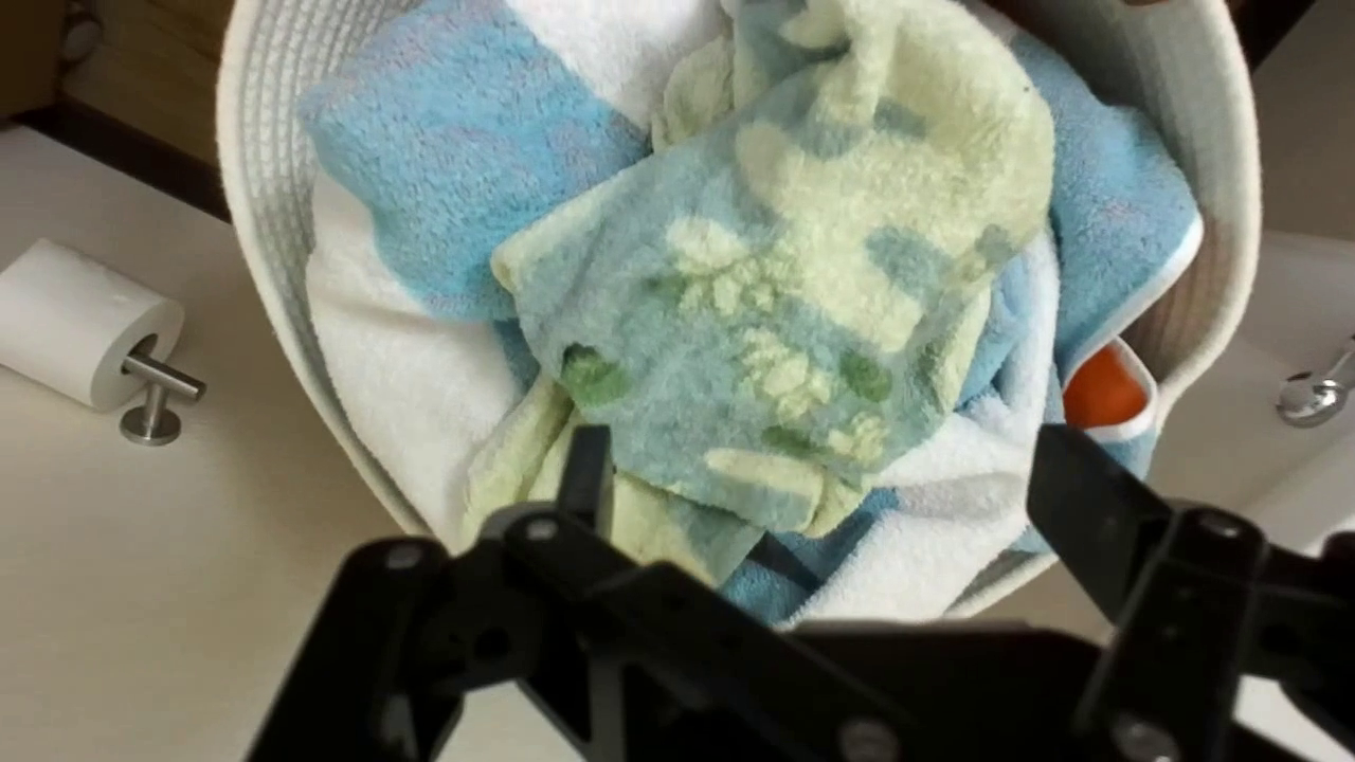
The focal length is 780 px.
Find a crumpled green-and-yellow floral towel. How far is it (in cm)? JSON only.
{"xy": [732, 286], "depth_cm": 22.4}
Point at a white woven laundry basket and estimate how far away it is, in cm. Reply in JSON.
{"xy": [250, 202], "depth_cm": 32.1}
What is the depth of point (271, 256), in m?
0.331
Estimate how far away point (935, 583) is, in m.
0.357
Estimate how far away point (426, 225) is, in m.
0.245
